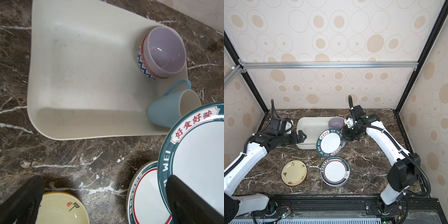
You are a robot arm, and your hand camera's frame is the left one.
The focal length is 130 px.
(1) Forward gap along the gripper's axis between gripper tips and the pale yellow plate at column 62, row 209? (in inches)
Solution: 3.0 inches
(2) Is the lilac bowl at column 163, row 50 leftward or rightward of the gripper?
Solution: Right
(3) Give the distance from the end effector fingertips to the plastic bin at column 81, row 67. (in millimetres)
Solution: 257 millimetres
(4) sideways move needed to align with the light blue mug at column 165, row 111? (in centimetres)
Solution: 14.5 centimetres right
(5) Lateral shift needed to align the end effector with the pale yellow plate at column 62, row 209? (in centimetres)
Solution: 7.7 centimetres left
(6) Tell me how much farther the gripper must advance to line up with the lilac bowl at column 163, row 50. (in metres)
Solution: 0.312 metres
